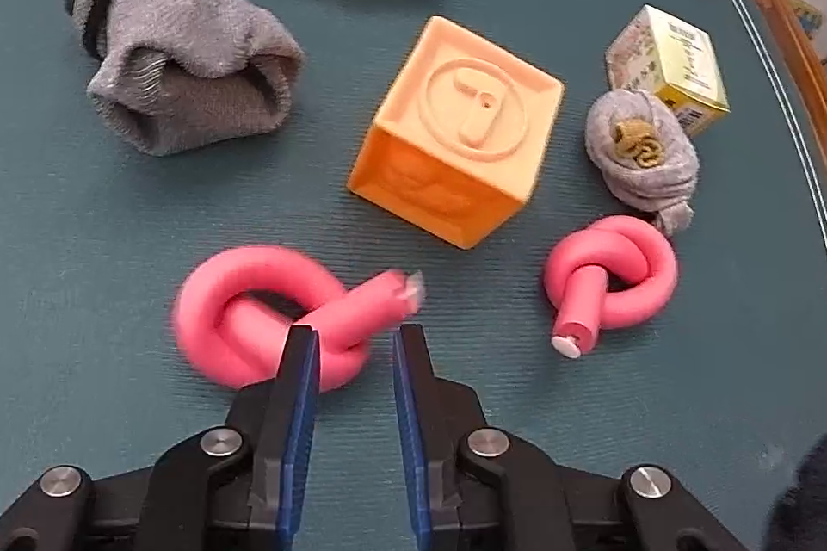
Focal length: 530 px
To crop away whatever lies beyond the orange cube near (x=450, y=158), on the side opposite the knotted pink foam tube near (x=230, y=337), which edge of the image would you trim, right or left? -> right
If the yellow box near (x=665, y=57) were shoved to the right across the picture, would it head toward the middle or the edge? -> the edge
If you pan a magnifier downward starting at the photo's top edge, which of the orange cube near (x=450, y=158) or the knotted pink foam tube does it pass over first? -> the orange cube
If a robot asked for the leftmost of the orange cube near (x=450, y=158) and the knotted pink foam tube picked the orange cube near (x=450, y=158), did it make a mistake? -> yes
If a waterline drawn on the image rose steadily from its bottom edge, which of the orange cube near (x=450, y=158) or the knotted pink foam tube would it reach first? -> the knotted pink foam tube
